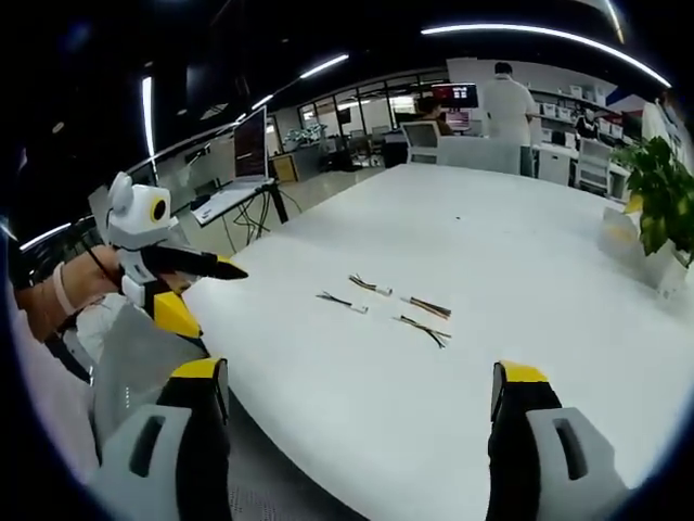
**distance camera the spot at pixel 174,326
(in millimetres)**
Roughly 140 mm.

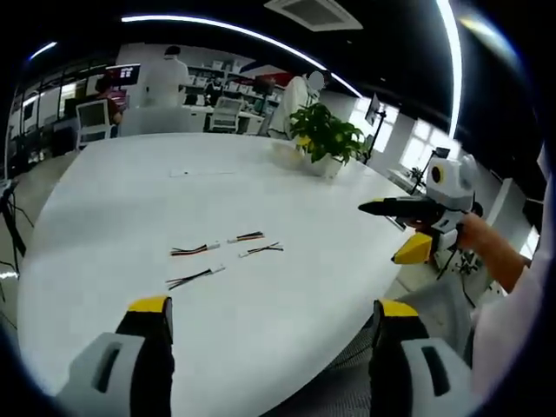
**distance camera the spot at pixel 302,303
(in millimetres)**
Roughly 274 mm.

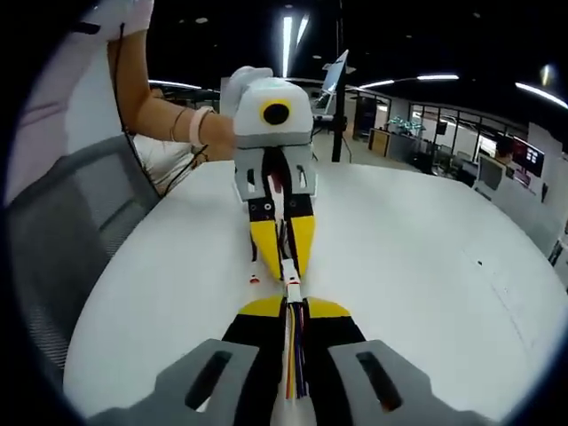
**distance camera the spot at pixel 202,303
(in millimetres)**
Roughly 153 mm.

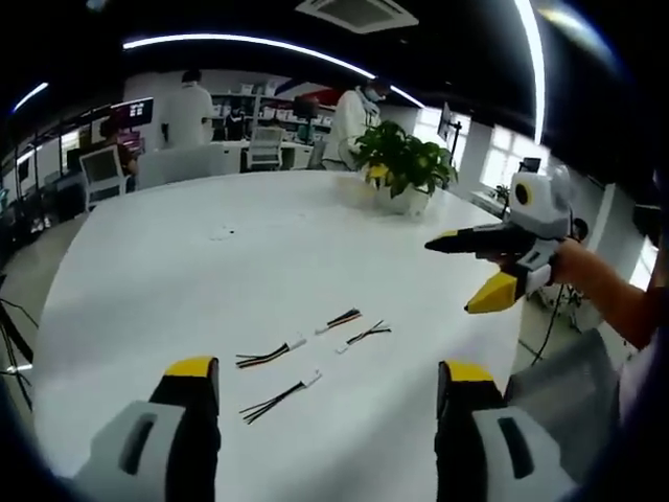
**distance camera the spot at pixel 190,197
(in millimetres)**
Roughly 620 mm.

